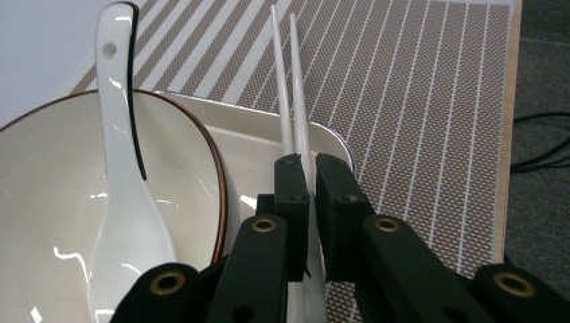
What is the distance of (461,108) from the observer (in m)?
0.166

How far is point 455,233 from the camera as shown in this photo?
0.448 feet

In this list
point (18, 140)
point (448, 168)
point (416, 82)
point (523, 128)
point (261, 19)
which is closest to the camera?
point (18, 140)

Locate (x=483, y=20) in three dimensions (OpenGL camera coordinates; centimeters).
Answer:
(13.3, 9.4, -19.4)

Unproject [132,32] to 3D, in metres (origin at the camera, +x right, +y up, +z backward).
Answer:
(-0.057, 0.048, -0.109)

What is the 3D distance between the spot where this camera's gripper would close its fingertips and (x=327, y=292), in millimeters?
55

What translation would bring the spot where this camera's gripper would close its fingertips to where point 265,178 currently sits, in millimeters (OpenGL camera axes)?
(-19, -3, -49)

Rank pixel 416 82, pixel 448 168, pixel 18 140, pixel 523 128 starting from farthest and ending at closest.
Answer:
pixel 523 128 → pixel 416 82 → pixel 448 168 → pixel 18 140

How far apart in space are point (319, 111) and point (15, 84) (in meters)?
0.253

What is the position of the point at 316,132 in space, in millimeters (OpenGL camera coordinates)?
(17, 15, -152)

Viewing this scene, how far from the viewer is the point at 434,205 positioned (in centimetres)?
14.4

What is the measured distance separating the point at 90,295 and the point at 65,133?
0.230 feet

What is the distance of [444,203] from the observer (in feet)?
0.472

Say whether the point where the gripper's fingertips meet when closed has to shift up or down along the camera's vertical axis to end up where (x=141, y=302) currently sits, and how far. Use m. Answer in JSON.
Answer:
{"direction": "down", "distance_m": 0.018}

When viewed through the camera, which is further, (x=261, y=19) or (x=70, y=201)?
(x=261, y=19)

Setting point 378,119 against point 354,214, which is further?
point 378,119

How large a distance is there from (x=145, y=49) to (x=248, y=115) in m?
0.130

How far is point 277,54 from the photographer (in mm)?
200

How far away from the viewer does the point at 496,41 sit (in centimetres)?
18.4

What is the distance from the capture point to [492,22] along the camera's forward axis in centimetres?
19.1

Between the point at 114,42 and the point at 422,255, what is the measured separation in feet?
0.401

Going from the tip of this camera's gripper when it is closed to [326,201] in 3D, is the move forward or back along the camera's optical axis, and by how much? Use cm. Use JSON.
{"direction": "back", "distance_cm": 3.1}

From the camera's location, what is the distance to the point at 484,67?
176 mm

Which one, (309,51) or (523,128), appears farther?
(523,128)

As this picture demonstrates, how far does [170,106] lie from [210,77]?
10.8 centimetres

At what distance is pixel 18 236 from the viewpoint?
0.121 m

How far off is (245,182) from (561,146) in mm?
1044
